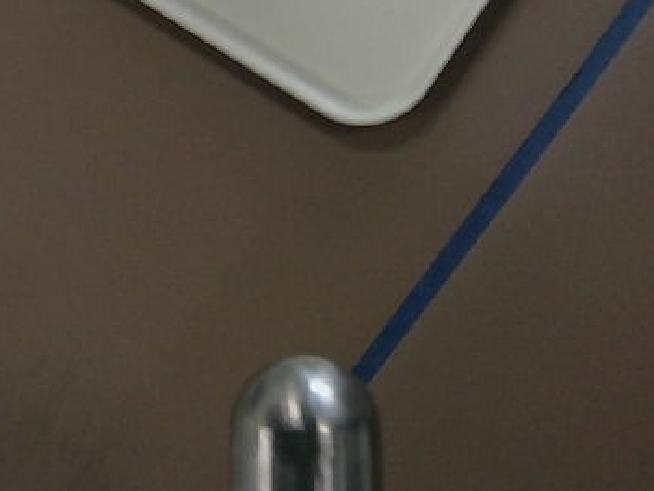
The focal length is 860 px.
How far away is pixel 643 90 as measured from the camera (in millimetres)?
393

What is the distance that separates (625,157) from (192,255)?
0.204m

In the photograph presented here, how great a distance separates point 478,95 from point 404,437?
0.160 m

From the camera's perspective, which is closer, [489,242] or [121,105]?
[489,242]

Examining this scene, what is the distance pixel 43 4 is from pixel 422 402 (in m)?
0.285

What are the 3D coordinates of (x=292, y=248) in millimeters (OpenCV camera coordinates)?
(-17, 1, 415)

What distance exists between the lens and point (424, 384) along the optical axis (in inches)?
15.72

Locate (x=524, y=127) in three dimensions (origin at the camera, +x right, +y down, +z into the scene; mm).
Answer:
(90, -54, 401)

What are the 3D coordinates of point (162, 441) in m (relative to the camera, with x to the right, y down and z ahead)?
(-0.079, 0.094, 0.419)

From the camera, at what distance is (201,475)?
0.414 m

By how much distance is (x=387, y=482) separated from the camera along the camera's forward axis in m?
0.398

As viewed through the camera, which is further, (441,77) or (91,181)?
(91,181)

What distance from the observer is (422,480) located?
396 mm

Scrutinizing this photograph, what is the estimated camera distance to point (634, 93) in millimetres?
394

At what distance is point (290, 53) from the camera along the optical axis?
0.422 meters

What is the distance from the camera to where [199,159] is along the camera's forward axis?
1.401ft

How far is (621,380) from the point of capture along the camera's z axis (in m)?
0.385

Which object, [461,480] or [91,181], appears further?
[91,181]

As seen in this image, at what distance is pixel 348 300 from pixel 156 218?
0.104m

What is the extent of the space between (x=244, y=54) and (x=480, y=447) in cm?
21.4

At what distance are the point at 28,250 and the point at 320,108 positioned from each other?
0.169 meters
